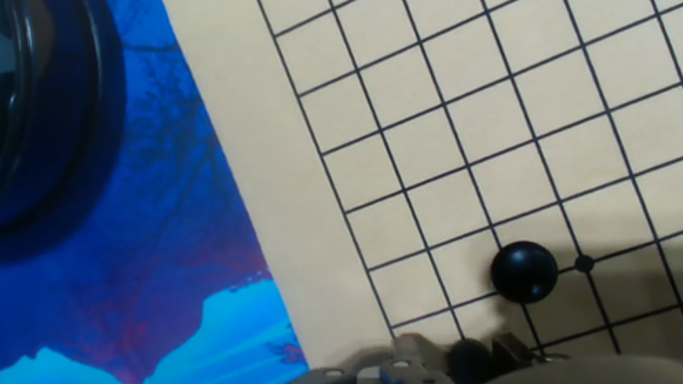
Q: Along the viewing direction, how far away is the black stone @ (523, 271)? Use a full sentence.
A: Looking through the camera, the black stone @ (523, 271) is about 21.1 cm away.
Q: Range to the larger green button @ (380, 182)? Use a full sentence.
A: I can't see the larger green button here.
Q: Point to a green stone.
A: There isn't a green stone in this view.
